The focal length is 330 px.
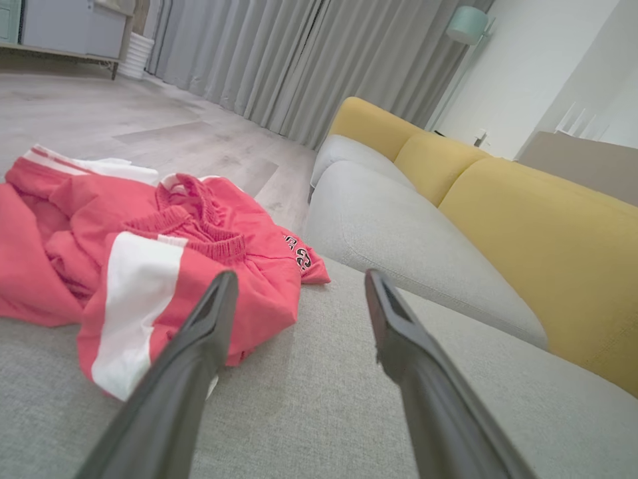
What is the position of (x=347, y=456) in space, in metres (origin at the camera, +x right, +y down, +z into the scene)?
(0.019, 0.143, 0.207)

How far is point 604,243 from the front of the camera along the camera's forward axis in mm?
800

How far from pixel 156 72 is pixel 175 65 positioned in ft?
0.761

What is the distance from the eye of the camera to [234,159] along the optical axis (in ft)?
6.781

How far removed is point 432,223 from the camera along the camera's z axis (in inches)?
43.42

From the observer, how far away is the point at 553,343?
2.581 feet

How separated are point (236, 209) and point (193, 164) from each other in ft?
4.897

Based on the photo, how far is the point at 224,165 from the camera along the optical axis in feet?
6.155

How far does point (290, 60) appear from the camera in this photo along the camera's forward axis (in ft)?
11.273

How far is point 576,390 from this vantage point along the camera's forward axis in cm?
44.7

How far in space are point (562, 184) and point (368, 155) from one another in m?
1.249

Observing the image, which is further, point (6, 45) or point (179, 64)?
point (179, 64)

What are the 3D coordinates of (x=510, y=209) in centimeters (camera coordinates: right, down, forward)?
(68.0, -10.7, 119.0)

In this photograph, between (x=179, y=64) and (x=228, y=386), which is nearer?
(x=228, y=386)

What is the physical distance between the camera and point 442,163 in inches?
74.30

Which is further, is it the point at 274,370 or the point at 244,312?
the point at 274,370

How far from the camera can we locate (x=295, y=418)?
214mm

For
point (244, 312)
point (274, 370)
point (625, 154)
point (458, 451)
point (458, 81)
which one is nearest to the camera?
point (458, 451)

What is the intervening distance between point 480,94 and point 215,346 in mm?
3116

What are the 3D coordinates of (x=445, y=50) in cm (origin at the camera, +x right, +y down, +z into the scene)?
(128.0, -191.1, 339.5)

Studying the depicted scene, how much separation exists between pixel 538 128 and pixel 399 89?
2.027 metres

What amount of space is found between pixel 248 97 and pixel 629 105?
3133mm

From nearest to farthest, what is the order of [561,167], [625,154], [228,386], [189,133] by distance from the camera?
[228,386]
[625,154]
[561,167]
[189,133]
